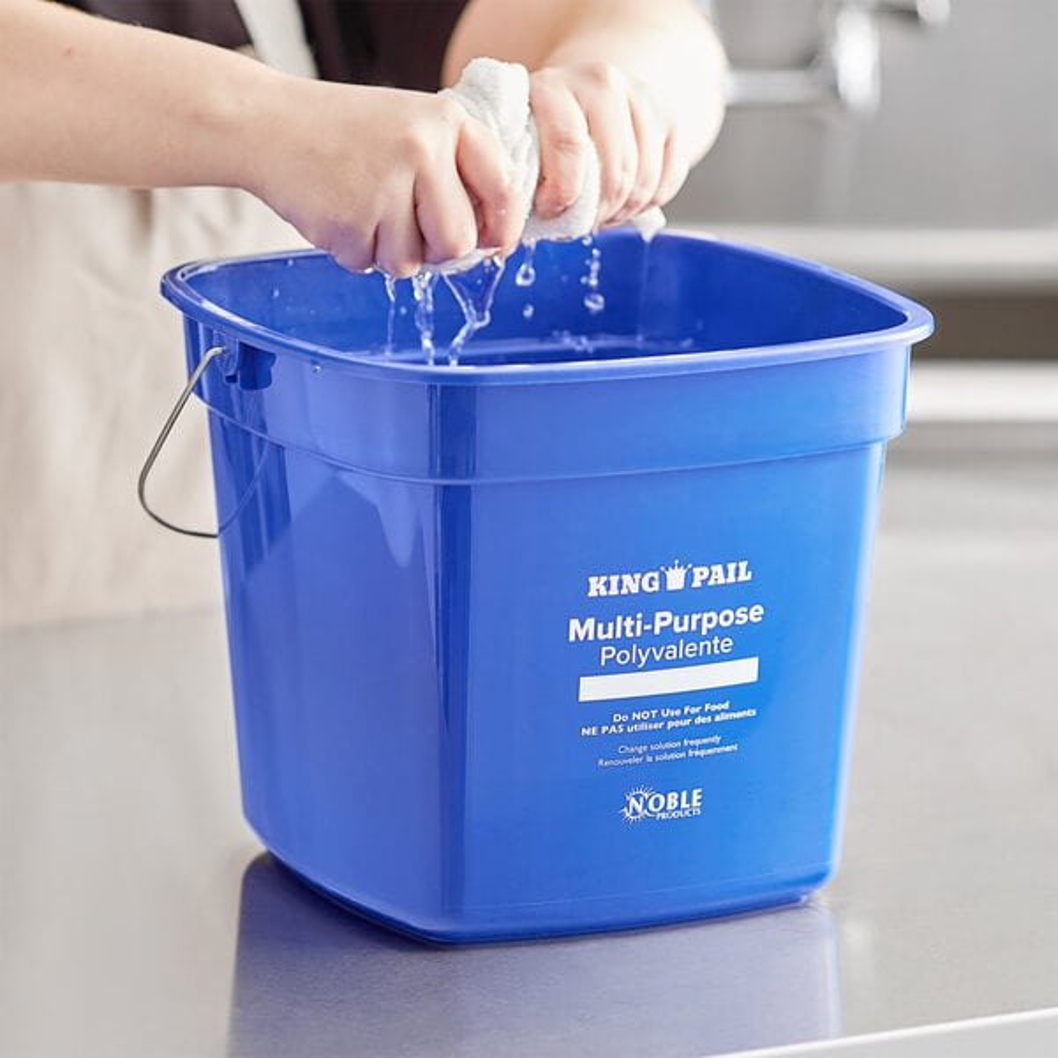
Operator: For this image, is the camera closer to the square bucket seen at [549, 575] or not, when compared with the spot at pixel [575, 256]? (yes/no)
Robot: yes
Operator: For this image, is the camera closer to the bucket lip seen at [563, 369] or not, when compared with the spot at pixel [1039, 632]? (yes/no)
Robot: yes
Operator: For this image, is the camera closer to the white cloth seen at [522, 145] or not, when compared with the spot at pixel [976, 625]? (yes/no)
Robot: yes
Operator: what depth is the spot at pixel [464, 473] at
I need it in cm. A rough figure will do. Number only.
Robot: 89
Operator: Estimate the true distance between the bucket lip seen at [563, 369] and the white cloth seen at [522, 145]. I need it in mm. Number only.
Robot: 99
